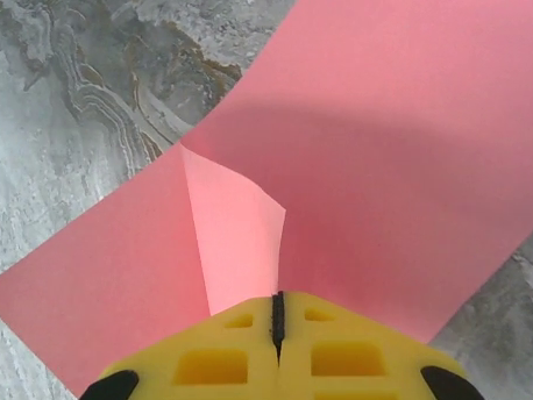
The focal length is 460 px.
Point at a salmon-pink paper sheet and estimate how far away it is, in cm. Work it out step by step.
Location: (450, 73)
Edges: (260, 56), (490, 275)
Size in pixels = sqrt((490 - 260)**2 + (275 - 56)**2) = 318 px
True size ~ 9.3 cm
Depth = focal length * true size / size in pixels = 460 * 9.3 / 318 = 13.5 cm
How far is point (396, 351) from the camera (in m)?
0.067
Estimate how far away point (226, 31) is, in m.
0.158
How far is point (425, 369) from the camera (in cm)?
6.2
